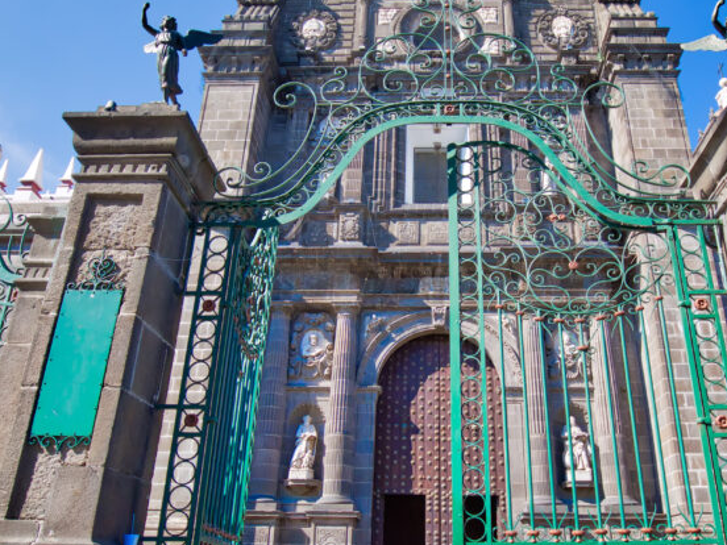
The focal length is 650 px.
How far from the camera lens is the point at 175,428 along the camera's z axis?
4.38 metres

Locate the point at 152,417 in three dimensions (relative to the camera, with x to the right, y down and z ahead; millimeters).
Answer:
(-1361, 954, 4337)

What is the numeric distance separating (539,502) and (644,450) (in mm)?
2014

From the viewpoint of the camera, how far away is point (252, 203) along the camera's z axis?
16.6 ft

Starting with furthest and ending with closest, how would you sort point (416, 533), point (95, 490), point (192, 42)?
point (416, 533)
point (192, 42)
point (95, 490)

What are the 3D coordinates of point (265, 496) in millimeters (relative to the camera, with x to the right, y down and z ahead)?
(-1688, 3933, 11375)

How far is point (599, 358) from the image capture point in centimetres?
1180

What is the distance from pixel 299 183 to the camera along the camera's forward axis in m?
5.28

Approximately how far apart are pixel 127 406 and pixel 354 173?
10.9 metres

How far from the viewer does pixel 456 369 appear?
4.69 metres

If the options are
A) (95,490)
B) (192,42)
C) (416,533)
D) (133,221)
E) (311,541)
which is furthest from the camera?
(416,533)

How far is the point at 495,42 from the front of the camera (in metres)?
14.8

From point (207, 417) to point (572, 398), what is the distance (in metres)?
8.93

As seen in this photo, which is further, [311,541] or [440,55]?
[311,541]

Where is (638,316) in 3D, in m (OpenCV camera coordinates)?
(4.82, 0.77, 11.03)

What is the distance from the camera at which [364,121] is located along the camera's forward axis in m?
5.77

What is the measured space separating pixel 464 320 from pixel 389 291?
180 centimetres

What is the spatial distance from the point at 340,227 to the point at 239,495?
8986 millimetres

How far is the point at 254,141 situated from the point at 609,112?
780cm

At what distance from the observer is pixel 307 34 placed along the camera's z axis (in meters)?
16.8

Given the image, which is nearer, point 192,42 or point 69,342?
point 69,342

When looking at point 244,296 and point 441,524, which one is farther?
point 441,524

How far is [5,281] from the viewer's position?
16.6ft
